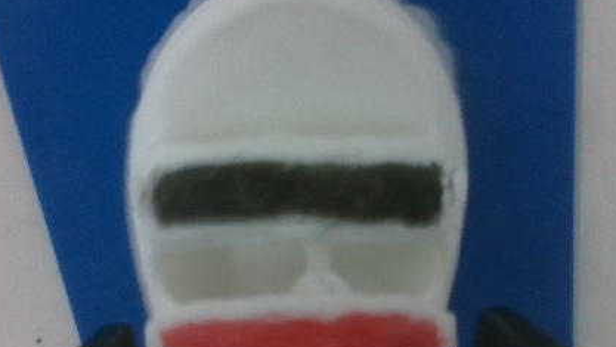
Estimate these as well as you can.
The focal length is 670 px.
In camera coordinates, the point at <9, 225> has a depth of 134 mm.
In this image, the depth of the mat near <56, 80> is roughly 124 mm.
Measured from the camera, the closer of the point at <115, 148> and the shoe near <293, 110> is the shoe near <293, 110>.
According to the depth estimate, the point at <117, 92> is 125 mm from the camera.
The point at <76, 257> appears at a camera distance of 136 mm.
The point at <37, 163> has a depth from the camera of 130 mm.
